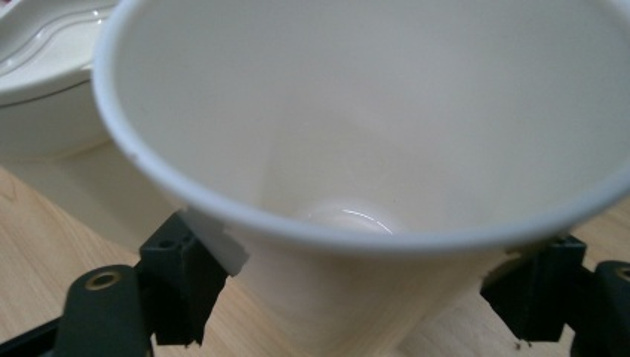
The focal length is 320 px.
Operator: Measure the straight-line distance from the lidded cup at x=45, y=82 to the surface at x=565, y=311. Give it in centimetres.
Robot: 15.4 centimetres.
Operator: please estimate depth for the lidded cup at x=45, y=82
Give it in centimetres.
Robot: 10.1 centimetres.
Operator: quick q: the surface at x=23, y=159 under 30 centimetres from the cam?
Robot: Yep.
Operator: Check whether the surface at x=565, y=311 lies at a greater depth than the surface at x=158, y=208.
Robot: Nope.
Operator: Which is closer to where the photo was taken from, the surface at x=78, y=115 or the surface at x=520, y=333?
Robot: The surface at x=520, y=333.
